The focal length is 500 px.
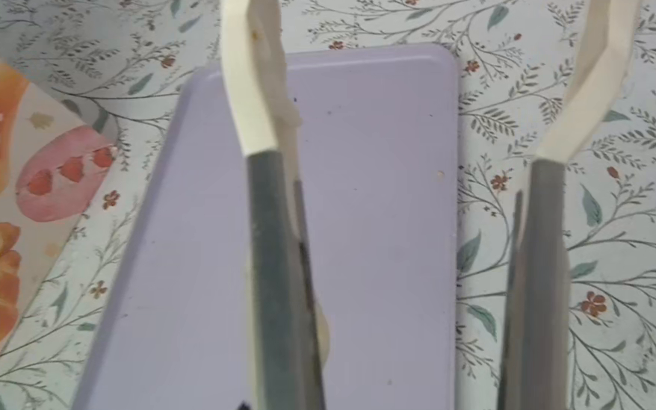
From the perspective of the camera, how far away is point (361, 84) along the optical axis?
452 millimetres

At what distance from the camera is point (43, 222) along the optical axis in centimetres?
46.1

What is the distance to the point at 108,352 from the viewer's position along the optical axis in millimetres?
421

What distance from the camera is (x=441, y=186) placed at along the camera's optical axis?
15.03 inches

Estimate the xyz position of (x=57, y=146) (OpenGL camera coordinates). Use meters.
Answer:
(-0.220, 0.049, -0.461)

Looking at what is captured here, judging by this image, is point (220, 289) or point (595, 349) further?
point (220, 289)

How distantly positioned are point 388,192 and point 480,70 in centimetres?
13.6

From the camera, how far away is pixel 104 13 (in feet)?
2.051

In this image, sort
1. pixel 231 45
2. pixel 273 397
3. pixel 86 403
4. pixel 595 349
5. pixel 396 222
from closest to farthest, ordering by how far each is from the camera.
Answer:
1. pixel 273 397
2. pixel 231 45
3. pixel 595 349
4. pixel 396 222
5. pixel 86 403

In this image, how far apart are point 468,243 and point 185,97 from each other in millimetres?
306

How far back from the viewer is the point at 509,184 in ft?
1.209

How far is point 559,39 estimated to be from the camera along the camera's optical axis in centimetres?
41.0

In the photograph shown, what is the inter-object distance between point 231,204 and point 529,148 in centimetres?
24.9

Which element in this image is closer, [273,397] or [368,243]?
[273,397]

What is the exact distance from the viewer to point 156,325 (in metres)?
0.416

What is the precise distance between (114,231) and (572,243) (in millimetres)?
378

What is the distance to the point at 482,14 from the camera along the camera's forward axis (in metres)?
0.448

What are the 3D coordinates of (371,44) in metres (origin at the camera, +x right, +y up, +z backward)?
(0.044, 0.146, -0.475)

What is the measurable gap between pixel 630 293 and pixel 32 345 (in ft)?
1.478

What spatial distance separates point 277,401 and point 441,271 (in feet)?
0.947

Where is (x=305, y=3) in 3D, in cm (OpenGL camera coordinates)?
(-2.2, 20.2, -53.0)

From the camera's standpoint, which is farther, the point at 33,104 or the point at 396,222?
the point at 33,104

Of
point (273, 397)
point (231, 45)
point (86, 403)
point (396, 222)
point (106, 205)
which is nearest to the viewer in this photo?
point (273, 397)
